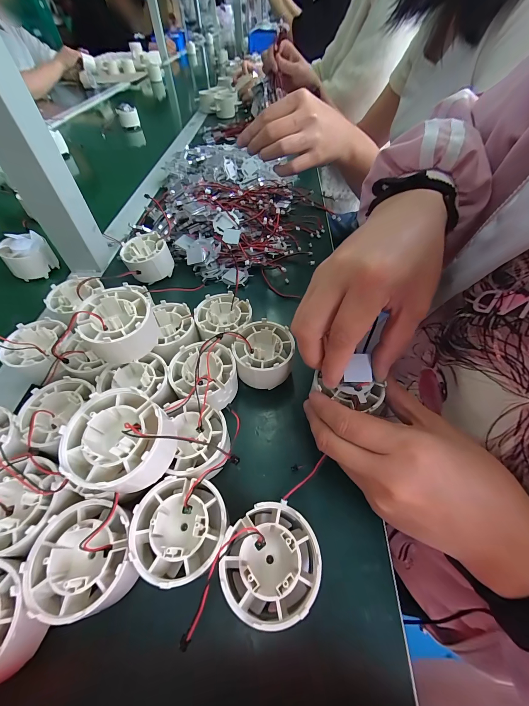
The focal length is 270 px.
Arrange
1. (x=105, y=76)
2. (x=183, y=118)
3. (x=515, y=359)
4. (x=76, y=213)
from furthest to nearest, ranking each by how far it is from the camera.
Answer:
(x=183, y=118) → (x=105, y=76) → (x=76, y=213) → (x=515, y=359)

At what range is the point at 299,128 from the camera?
0.923 ft

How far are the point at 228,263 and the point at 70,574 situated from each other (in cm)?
30.9

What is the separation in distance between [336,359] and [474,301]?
110 millimetres

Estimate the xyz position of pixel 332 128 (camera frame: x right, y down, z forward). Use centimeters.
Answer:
(7.4, -24.4, 29.8)

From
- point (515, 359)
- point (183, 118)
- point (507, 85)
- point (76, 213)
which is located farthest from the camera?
point (183, 118)

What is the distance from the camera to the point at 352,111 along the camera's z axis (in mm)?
683

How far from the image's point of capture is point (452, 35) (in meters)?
0.380

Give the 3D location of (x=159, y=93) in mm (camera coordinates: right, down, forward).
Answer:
(-534, -1317, 1392)

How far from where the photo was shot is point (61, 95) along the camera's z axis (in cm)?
134.1

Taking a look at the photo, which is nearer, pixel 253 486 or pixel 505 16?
pixel 253 486

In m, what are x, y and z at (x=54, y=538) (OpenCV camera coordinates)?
(-0.116, 0.103, 0.152)

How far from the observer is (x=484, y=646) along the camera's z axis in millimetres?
284

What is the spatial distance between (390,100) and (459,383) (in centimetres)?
72.8

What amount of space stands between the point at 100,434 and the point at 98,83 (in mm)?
1909

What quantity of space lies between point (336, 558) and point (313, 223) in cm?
38.7

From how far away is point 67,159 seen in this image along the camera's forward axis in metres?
0.676

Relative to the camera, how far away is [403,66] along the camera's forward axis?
540 mm

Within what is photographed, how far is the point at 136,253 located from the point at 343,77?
0.702m

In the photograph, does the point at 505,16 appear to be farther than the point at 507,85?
Yes

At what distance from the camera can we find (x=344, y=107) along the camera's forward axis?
2.177ft

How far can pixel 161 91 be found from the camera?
54.97 inches

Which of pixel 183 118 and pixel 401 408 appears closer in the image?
pixel 401 408
